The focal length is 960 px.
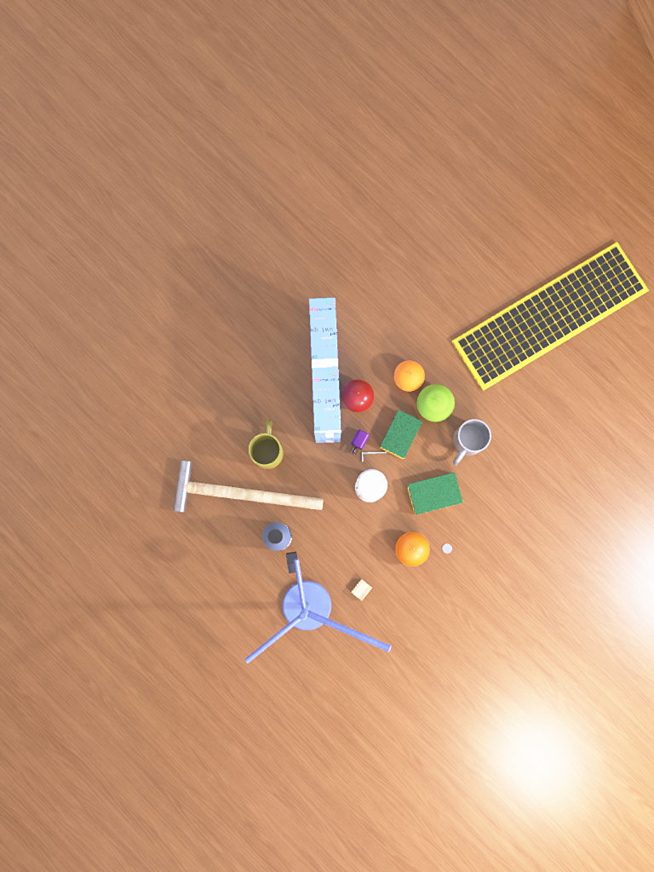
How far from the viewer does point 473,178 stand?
2170 mm

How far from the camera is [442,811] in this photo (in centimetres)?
202.6

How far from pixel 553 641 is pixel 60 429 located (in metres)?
1.170

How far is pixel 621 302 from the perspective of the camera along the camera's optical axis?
2124mm

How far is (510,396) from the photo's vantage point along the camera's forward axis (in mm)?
2117

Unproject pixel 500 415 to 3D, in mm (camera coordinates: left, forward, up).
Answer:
(-382, 2113, 46)

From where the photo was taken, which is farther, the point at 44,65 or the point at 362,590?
the point at 44,65

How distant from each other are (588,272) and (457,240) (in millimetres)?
299

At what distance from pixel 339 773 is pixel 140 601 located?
56.1 cm

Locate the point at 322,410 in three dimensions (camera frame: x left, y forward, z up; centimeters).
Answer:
(0.9, 191.2, 5.0)

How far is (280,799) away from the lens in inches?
79.93

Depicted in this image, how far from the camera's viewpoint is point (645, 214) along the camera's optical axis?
215.9 cm

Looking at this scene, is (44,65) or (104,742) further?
(44,65)

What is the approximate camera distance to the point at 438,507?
6.760 ft

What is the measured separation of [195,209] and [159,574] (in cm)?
81.9

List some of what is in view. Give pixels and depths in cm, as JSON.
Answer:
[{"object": "bottle", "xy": [277, 536], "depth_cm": 196.4}, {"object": "keyboard", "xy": [549, 316], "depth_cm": 212.1}]

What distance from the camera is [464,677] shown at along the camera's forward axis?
2.055 metres
